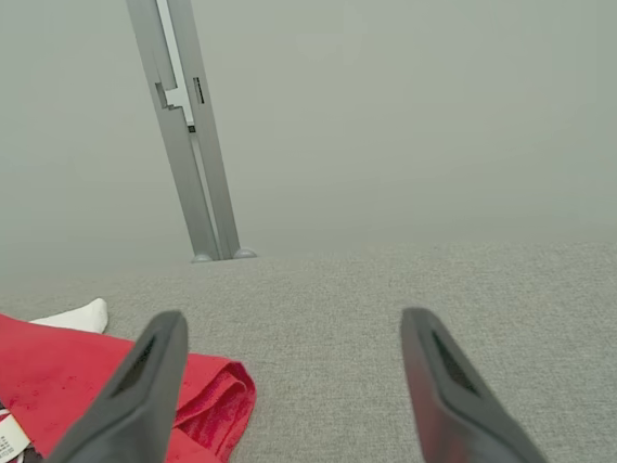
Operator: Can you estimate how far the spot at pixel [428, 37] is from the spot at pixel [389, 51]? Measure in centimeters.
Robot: The distance is about 5.1 centimetres.
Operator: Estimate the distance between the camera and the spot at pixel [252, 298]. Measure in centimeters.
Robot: 42.1 centimetres, roughly.
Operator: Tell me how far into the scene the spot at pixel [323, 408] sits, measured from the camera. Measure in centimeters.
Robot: Estimated at 29.1 centimetres.
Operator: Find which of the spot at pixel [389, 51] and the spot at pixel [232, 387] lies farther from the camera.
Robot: The more distant is the spot at pixel [389, 51].
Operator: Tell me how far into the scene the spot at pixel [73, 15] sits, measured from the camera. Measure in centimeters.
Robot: It's 72.5 centimetres away.
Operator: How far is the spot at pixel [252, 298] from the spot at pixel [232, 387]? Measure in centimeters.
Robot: About 13.6 centimetres.
